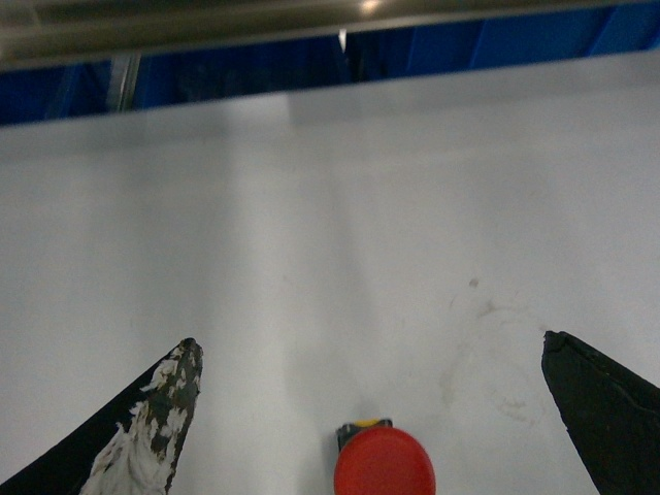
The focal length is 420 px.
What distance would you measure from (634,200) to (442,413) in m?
0.198

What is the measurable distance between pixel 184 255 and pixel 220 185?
0.178 feet

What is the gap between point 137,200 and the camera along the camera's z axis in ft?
0.913

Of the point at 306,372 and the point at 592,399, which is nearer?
the point at 592,399

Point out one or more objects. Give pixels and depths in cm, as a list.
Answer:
- red button (384, 465): 15.1 cm

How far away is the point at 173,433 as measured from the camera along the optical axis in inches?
3.30

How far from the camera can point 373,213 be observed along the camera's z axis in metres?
0.275

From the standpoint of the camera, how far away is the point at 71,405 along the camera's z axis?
0.231 m

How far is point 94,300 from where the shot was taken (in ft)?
0.830

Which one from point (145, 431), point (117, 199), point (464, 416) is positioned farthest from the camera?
point (117, 199)

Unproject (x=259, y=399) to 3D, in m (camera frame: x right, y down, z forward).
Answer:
(-0.044, 0.079, 0.231)

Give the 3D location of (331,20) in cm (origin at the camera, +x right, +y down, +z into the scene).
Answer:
(-0.4, -13.2, 23.0)

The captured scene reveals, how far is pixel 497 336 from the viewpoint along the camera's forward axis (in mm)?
245

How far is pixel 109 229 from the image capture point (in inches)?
10.66

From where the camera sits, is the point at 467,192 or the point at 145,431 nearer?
the point at 145,431

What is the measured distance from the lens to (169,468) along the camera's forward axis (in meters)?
0.083

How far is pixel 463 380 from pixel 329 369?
7.6cm

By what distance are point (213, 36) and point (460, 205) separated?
180mm
